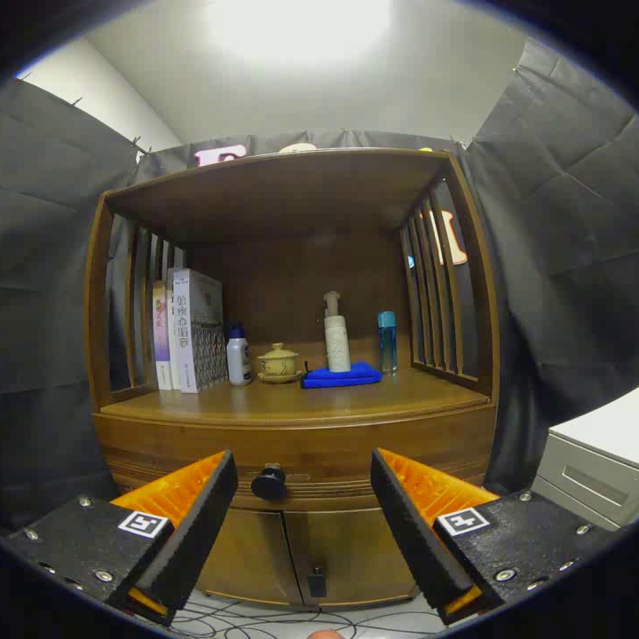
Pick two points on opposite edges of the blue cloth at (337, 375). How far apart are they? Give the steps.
Real size ≈ 13.2 cm
Edge pixels: (303, 379), (378, 371)
Apparent size = √((378 − 303)² + (379 − 371)²) = 75 px
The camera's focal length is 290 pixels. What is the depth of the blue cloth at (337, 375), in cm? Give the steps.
Distance from the camera = focal length × real size ÷ apparent size = 290 × 13.2 ÷ 75 = 51.0 cm
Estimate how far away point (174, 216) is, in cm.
46.1
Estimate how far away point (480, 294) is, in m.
0.296
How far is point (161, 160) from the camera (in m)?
1.143
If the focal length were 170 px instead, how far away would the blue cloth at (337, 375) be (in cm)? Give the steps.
Distance from the camera = focal length × real size ÷ apparent size = 170 × 13.2 ÷ 75 = 29.9 cm
